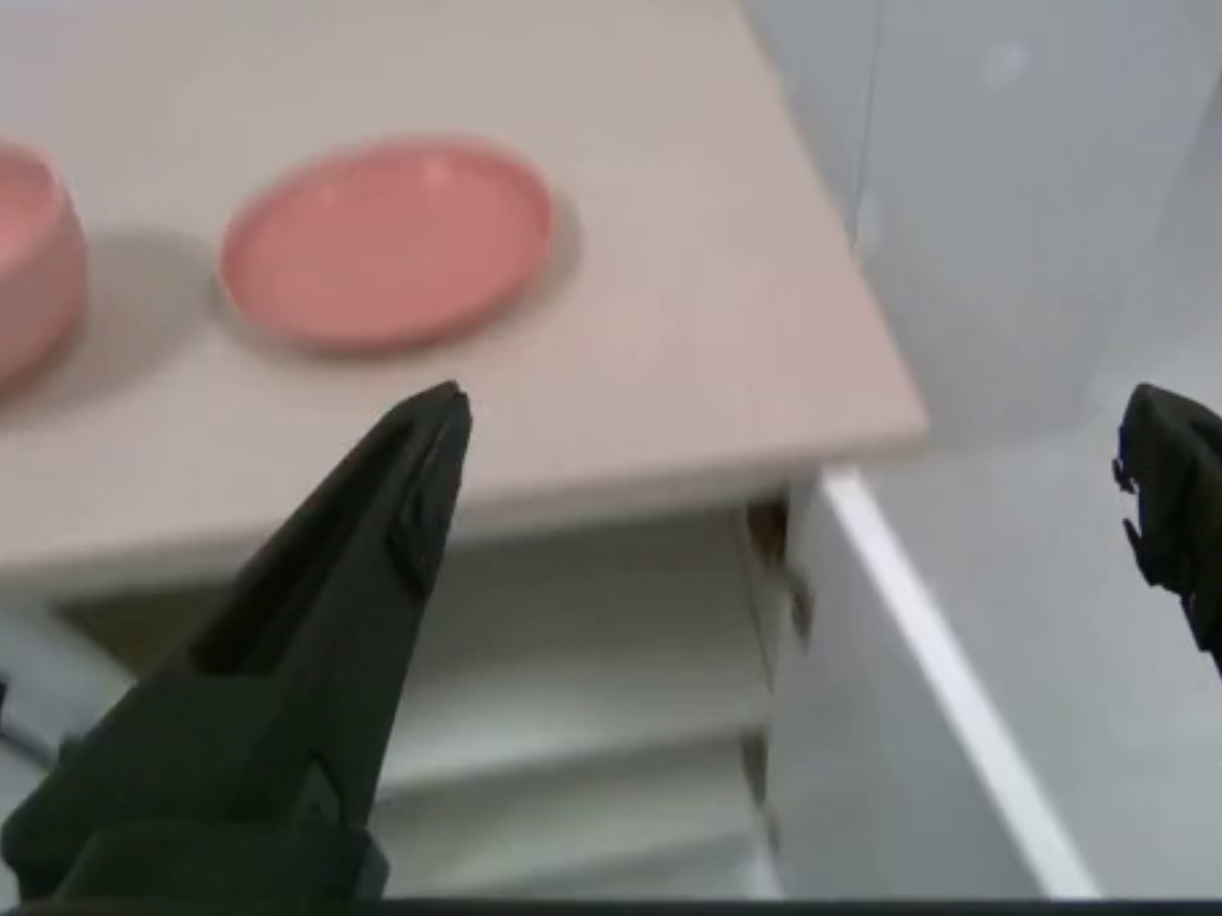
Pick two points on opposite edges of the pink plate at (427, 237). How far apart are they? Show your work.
Physical size ≈ 16.4 cm
Opposite edges: (221, 279), (553, 213)
Size in pixels = √((553 − 221)² + (279 − 213)²) = 338 px
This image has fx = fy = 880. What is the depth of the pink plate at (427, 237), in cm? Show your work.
Depth = focal length × physical size ÷ size in pixels = 880 × 16.4 ÷ 338 = 42.7 cm
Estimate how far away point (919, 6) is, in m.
0.828
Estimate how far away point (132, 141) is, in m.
0.549
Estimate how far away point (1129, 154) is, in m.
1.011
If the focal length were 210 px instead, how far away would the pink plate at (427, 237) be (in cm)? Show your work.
Depth = focal length × physical size ÷ size in pixels = 210 × 16.4 ÷ 338 = 10.2 cm
